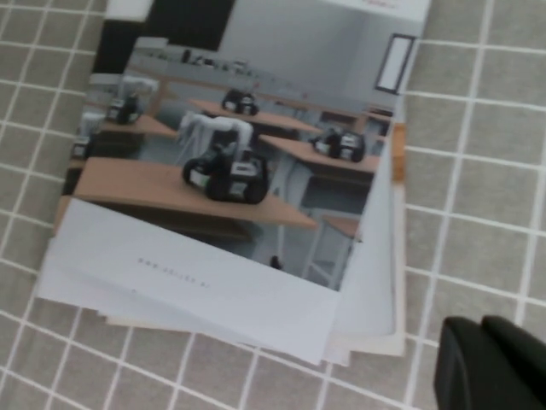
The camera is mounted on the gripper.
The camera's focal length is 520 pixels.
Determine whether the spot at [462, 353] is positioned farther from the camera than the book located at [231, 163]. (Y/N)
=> N
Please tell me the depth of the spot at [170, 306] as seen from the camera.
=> 14.0 in
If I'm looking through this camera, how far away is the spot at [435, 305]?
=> 12.5 in
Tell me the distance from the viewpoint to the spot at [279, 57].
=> 15.0 in
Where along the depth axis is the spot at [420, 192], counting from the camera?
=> 13.5 in
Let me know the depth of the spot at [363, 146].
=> 13.8 in
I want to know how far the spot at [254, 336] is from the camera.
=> 13.3 in
